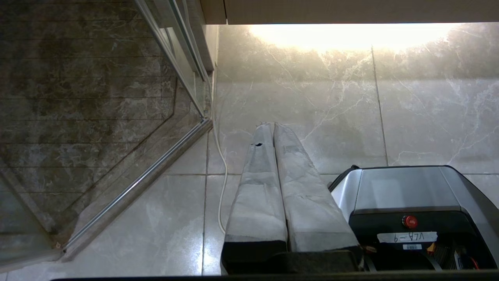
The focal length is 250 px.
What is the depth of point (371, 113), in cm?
85.9
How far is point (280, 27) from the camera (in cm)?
86.7
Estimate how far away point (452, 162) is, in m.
0.814
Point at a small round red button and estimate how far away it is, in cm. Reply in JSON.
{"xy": [409, 221], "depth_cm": 54.1}
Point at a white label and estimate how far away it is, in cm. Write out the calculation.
Location: (400, 237)
Opposite edges: (378, 238), (437, 236)
Apparent size = √((437 - 378)² + (238 - 236)²) = 59 px
Physical size ≈ 12.8 cm
Depth = focal length × physical size / apparent size = 250 × 12.8 / 59 = 54.2 cm
